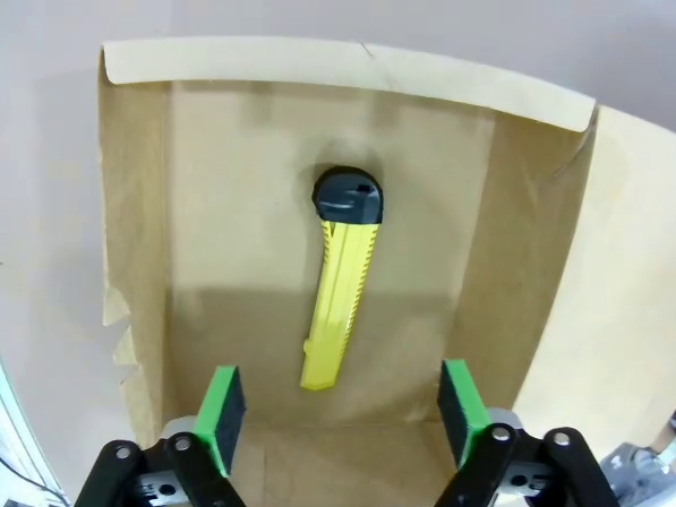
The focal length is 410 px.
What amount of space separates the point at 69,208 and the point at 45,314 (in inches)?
3.14

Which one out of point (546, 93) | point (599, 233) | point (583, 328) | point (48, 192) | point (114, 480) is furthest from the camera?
point (48, 192)

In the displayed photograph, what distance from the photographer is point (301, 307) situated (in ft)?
0.786

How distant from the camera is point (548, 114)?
0.421 ft

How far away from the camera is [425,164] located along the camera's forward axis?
0.712 ft

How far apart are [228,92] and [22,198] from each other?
0.467ft

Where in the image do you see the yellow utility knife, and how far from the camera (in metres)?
(341, 308), 0.226 metres

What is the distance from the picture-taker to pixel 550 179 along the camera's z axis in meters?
0.163

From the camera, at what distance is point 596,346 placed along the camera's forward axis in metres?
0.176

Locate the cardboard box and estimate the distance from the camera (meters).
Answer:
[347,62], 0.113 meters

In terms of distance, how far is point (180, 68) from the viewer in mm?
107

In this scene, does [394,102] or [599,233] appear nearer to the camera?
[599,233]

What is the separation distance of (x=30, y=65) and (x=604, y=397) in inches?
15.34

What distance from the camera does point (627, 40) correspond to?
19.6cm

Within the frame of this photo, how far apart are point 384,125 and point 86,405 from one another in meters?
0.284

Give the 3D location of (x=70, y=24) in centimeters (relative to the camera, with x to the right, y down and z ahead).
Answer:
(-14.4, -12.4, 16.1)

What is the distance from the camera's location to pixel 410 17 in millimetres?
185

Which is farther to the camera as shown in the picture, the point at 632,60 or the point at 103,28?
the point at 632,60

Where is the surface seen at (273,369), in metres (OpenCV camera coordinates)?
(-0.042, 0.075, 0.254)
